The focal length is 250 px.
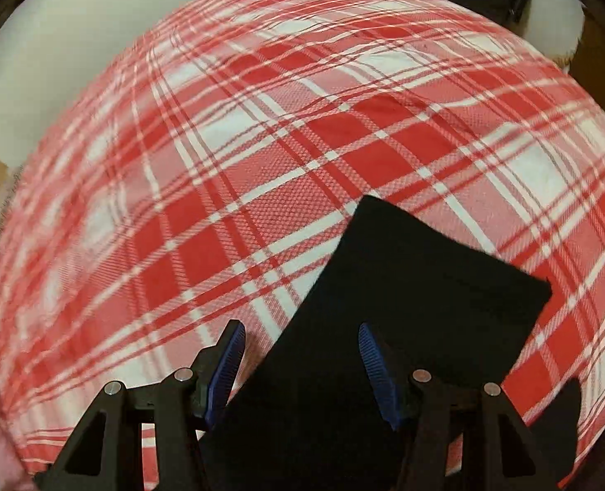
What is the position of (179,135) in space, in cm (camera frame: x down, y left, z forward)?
(-11.0, 12.1, 21.3)

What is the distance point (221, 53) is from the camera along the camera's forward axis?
26.5 centimetres

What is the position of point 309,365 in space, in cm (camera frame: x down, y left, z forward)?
(6.3, -0.4, 12.3)

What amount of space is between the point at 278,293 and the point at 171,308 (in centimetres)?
7.8

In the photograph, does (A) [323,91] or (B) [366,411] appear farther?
(A) [323,91]

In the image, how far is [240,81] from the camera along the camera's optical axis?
8.85 inches

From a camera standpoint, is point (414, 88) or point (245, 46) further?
point (245, 46)

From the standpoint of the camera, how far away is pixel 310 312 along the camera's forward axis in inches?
5.24

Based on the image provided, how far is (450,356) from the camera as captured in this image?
0.356 ft

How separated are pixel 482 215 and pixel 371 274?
8.4 centimetres

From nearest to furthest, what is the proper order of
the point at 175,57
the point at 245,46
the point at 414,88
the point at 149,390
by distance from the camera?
the point at 149,390, the point at 414,88, the point at 245,46, the point at 175,57

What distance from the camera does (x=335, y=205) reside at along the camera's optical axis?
153 millimetres

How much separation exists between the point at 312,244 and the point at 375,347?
0.07 meters

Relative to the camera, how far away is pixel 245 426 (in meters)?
0.12

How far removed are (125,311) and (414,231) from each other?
0.22m

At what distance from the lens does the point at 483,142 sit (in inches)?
5.69

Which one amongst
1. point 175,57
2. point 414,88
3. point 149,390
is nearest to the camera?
point 149,390

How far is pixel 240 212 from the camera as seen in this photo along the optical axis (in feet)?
0.54

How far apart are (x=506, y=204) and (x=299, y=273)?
14.7 cm

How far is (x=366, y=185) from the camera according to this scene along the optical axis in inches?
6.03

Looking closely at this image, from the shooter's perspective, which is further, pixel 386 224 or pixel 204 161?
pixel 204 161

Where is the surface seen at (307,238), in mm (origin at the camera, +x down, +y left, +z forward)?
(-4, -3, 149)

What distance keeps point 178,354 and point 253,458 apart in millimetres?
82
